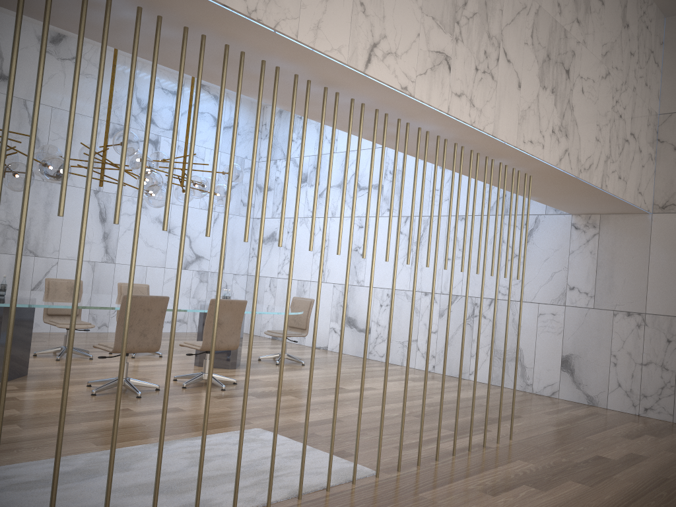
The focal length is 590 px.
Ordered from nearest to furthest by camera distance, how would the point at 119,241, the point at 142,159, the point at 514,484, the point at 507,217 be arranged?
the point at 142,159
the point at 514,484
the point at 507,217
the point at 119,241

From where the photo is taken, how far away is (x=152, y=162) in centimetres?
704

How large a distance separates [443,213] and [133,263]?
23.9 feet

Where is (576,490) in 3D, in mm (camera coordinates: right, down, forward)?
(1666, 1657, 4088)

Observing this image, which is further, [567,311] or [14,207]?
[14,207]

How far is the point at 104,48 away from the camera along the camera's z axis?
253cm

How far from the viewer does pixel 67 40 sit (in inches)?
388

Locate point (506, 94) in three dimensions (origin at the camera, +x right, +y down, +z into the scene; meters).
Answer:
(1.31, -1.24, 4.54)

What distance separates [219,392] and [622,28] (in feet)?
19.2

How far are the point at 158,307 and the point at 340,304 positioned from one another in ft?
17.2

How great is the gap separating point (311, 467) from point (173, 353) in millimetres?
5272

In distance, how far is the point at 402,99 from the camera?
3.75m

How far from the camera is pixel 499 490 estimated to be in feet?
13.0

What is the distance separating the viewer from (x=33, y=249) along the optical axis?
960 cm

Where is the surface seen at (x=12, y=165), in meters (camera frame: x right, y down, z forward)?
(-3.06, -0.83, 5.51)

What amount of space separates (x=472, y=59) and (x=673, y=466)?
149 inches

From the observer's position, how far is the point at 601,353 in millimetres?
7538

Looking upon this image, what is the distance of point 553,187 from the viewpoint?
6.23 m

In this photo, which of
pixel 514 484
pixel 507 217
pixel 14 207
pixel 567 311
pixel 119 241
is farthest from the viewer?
pixel 119 241

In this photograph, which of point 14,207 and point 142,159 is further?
point 14,207

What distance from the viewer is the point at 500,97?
447 cm

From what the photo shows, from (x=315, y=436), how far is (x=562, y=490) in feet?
6.33

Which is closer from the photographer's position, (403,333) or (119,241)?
(403,333)
